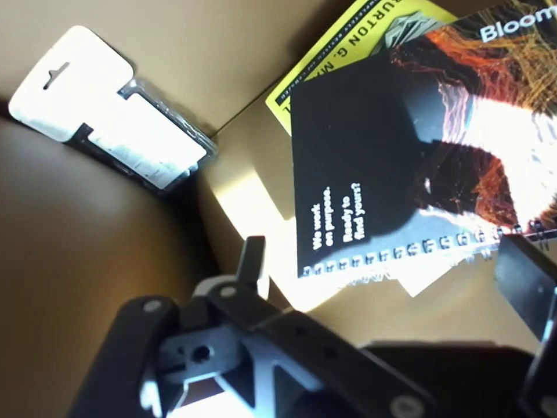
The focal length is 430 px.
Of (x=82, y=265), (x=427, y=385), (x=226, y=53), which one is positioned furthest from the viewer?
(x=226, y=53)

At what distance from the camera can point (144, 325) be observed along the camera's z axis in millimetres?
102

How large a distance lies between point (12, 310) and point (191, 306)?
18.2 cm

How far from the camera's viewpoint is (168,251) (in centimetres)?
40.0

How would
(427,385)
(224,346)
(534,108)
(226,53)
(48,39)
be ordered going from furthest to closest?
1. (226,53)
2. (48,39)
3. (534,108)
4. (224,346)
5. (427,385)

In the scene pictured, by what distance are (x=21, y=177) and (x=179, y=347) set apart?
0.29 m

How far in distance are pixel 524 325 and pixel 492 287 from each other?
2.6cm

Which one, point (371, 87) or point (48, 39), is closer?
point (371, 87)

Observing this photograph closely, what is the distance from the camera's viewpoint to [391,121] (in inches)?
10.65

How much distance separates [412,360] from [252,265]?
0.191 ft

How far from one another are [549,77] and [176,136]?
0.33 metres

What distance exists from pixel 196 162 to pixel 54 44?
0.16 metres

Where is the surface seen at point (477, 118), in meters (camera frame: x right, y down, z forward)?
(0.114, -0.052, 0.238)

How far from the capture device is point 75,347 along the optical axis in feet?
0.84

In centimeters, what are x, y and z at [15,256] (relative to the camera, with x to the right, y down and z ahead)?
(-16.4, 3.0, 27.8)

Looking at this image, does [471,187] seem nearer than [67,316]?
Yes

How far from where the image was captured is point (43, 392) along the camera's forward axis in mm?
224

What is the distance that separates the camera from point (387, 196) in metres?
0.25

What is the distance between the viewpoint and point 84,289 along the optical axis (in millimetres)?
295

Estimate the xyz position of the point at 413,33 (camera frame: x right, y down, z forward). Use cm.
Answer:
(9.6, -12.4, 29.6)

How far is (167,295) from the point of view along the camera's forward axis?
1.149ft

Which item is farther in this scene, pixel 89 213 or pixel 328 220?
pixel 89 213

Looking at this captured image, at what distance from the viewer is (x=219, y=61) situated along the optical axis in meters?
0.43
